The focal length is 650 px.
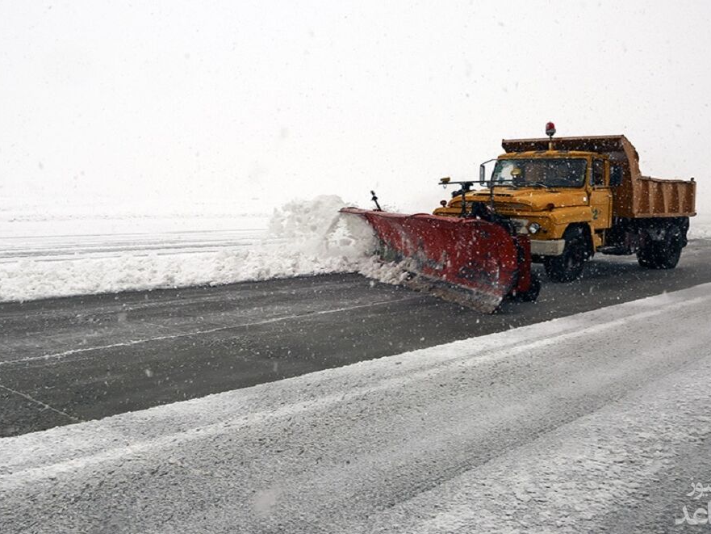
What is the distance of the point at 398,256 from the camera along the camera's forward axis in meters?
11.1

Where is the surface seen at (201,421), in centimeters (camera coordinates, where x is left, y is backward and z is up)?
(99, -414, -99)

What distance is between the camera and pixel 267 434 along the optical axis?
393 cm

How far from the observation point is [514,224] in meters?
10.4

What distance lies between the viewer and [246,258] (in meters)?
12.3

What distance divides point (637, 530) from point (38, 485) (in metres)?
2.82

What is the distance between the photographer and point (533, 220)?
33.4 ft

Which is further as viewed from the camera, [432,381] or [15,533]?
[432,381]

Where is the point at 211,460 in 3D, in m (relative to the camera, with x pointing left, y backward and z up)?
(0.78, -3.51, -1.05)

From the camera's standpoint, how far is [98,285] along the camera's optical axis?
9866mm

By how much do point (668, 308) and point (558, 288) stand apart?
2066 millimetres

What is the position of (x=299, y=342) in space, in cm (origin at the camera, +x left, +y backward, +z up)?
(57, -660, -76)

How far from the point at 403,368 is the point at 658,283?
759 cm

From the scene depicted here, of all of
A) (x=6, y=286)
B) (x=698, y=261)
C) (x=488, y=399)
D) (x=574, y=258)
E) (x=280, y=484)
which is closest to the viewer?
(x=280, y=484)

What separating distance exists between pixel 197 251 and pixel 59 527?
45.8ft

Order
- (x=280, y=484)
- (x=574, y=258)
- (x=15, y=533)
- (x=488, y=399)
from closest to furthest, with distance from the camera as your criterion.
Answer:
(x=15, y=533) < (x=280, y=484) < (x=488, y=399) < (x=574, y=258)

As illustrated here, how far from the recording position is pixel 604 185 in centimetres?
1144

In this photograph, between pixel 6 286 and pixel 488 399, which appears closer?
pixel 488 399

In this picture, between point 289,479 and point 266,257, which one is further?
point 266,257

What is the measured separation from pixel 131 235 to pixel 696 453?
20519mm

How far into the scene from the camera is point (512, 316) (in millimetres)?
8106

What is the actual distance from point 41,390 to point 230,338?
215 centimetres

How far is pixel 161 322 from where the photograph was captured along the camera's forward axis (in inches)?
292
